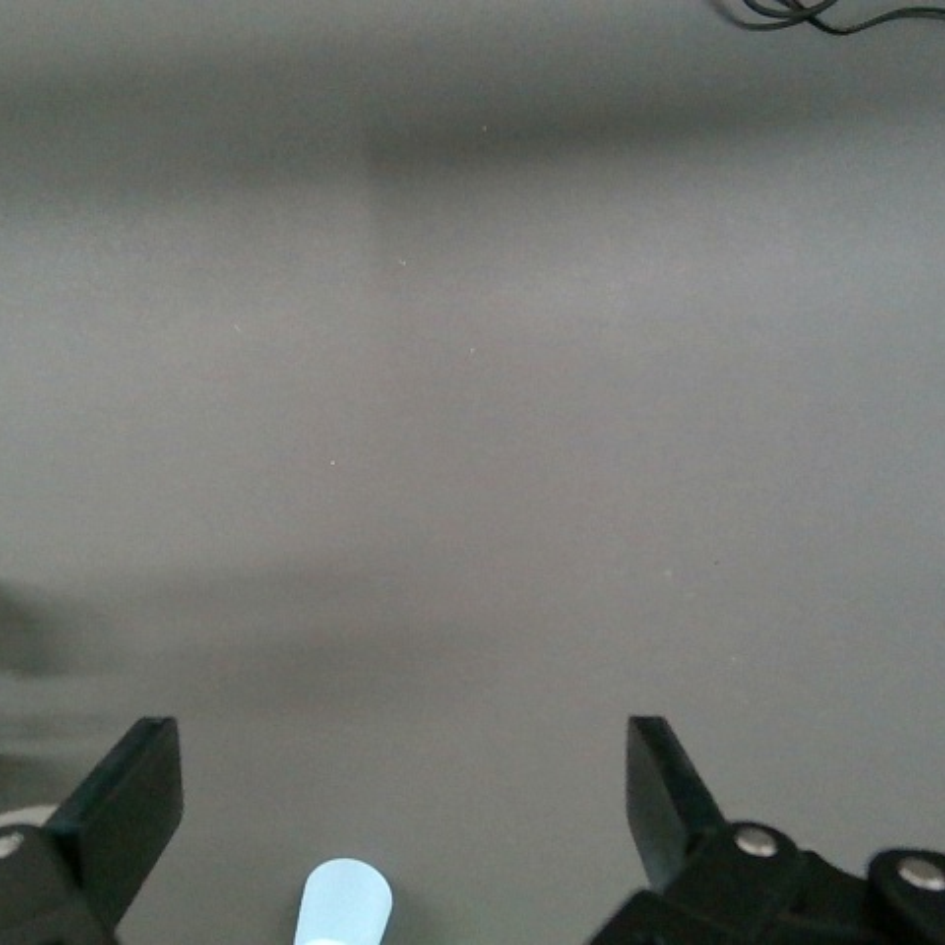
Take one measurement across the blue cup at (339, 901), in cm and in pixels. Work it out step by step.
True size ≈ 7.6 cm
Opposite edges: (300, 901), (392, 901)
Size in the image = 392 − 300 = 92 px
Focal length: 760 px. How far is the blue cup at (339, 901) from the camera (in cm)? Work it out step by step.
Depth = focal length × true size ÷ size in the image = 760 × 7.6 ÷ 92 = 62.8 cm
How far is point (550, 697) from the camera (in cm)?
60.9
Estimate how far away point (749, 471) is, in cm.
57.1
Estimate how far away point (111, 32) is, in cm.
54.3
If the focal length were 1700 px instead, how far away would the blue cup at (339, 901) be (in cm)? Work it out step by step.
Depth = focal length × true size ÷ size in the image = 1700 × 7.6 ÷ 92 = 140.4 cm
